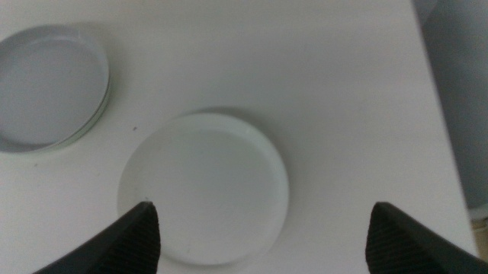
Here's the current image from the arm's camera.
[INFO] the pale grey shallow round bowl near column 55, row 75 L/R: Left
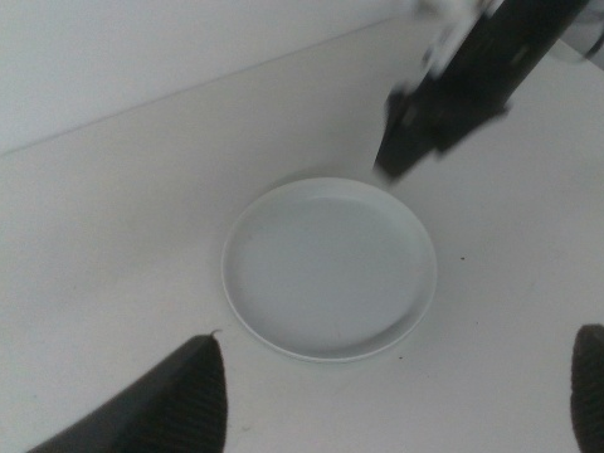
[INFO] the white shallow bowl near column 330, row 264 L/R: Left
